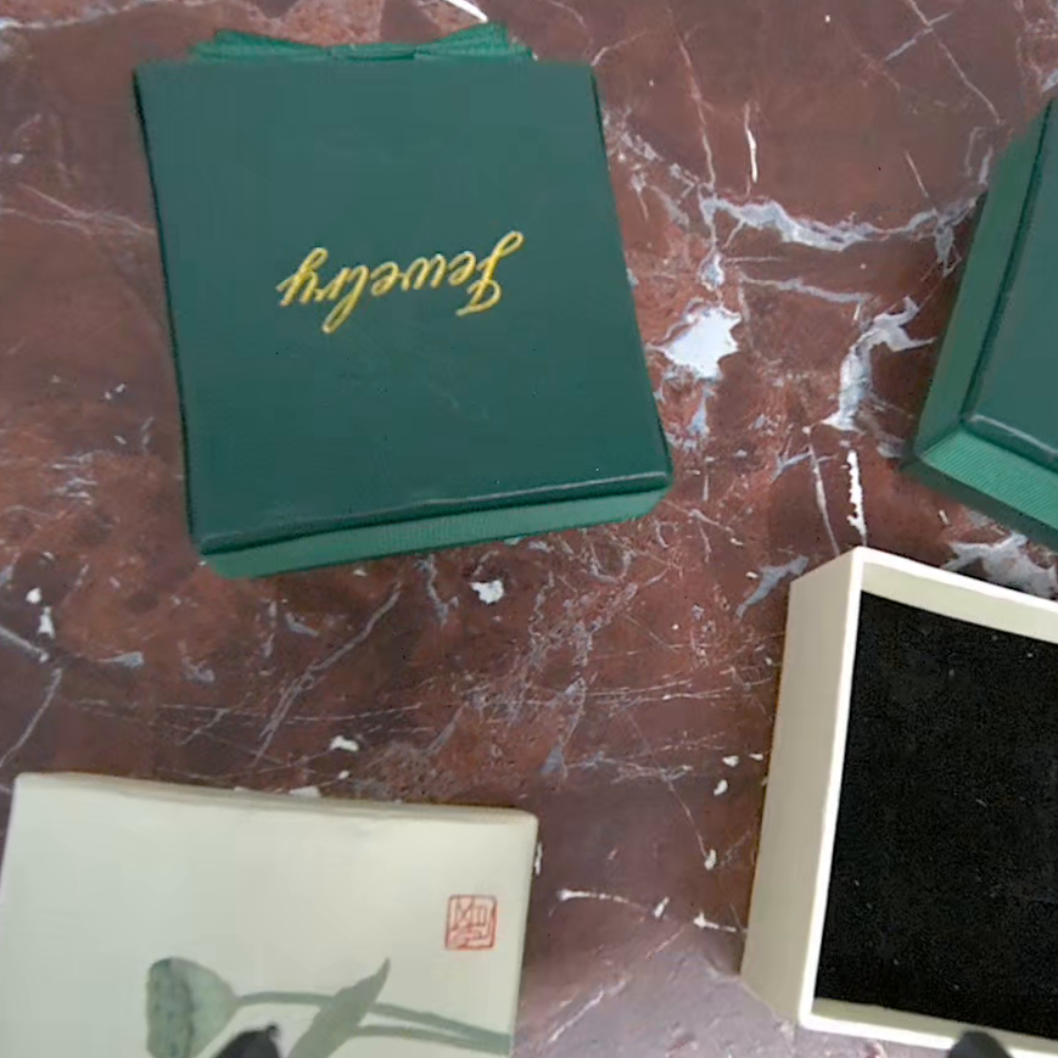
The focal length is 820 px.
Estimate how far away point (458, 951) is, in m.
0.147
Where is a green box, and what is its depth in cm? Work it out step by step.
Position in the image: (410, 399)
Opposite edges: (171, 315), (621, 248)
Apparent size = sqrt((621 - 171)^2 + (315 - 248)^2) = 455 px
True size ≈ 8.1 cm
Distance from the camera = focal length * true size / apparent size = 820 * 8.1 / 455 = 14.6 cm
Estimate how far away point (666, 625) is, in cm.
18.8
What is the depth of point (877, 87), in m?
0.225
